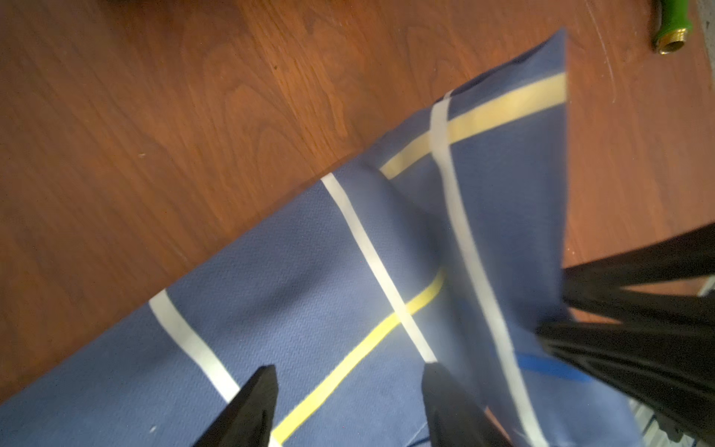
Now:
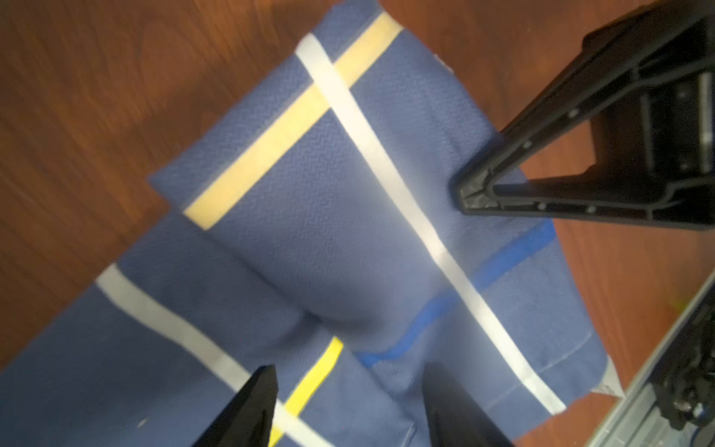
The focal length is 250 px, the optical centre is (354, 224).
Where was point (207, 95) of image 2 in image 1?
[299, 176]
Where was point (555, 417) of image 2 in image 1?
hidden
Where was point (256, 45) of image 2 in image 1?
[332, 138]
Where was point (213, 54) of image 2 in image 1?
[303, 147]
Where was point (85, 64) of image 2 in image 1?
[223, 161]
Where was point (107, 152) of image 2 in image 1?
[234, 221]
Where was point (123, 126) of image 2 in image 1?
[244, 202]
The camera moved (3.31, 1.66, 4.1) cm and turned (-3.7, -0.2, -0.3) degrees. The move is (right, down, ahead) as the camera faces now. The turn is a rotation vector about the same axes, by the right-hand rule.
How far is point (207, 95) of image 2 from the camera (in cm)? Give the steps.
Match in image 1: (299, 176)
Lens distortion: small, but non-square pixels can throw off triangulation
Depth by eye ≈ 11.3 cm
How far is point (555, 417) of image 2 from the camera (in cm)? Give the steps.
Match in image 1: hidden, so can't triangulate
Depth by eye ≈ 20.1 cm
